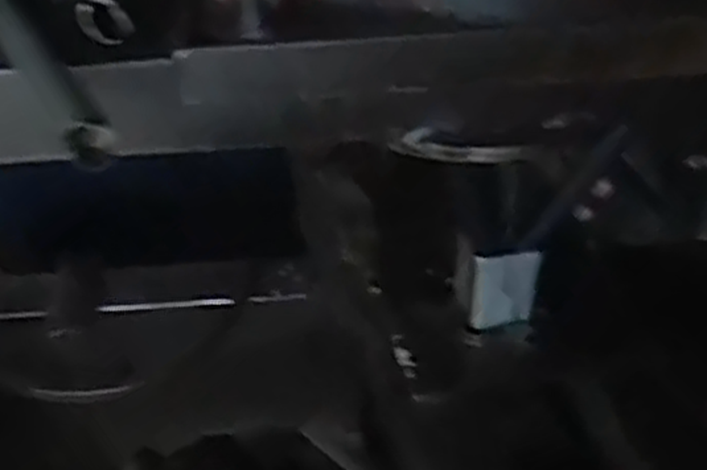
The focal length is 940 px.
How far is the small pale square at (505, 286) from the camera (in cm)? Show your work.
Endpoints: (505, 254), (505, 326)
Physical span: about 4.4 cm
Apparent span = 326 - 254 = 72 px
Distance from the camera = focal length * physical span / apparent span = 940 * 4.4 / 72 = 57.4 cm
